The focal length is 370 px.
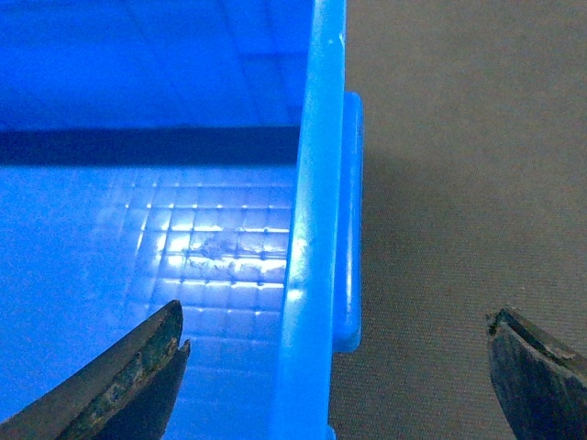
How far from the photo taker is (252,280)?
27.7 cm

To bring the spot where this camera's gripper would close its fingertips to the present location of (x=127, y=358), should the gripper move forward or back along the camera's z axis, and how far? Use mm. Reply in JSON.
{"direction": "back", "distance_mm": 27}

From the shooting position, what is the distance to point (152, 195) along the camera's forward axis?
0.328 meters

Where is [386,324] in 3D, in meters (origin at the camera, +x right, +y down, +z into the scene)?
(0.061, 0.069, 0.261)

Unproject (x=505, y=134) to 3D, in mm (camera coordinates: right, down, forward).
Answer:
(183, -84, 327)

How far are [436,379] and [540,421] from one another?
0.174m

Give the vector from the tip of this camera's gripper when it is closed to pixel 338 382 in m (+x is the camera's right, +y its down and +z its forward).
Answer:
(0.017, 0.081, 0.145)

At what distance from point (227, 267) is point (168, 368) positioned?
0.196m

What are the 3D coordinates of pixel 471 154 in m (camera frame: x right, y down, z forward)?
(0.150, -0.064, 0.321)

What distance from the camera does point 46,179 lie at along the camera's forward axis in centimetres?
35.3

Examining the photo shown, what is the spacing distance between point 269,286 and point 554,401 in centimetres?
21.0

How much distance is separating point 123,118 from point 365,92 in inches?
9.42

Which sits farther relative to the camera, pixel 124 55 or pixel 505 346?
pixel 124 55

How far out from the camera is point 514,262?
0.272 m

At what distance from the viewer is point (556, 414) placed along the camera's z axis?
0.252 ft

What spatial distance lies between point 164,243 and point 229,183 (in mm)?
74

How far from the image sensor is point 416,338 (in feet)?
0.836

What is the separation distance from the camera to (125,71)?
0.292m

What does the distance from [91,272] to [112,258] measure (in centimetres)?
1.9

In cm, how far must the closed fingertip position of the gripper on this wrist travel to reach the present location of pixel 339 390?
16.8

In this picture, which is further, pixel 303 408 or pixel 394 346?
pixel 394 346

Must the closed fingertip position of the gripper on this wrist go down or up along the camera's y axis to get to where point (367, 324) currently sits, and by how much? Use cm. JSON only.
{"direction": "down", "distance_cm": 4.6}

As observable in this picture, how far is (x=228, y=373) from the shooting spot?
9.72 inches

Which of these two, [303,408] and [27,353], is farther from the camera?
[27,353]

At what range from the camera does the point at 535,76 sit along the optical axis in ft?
1.166
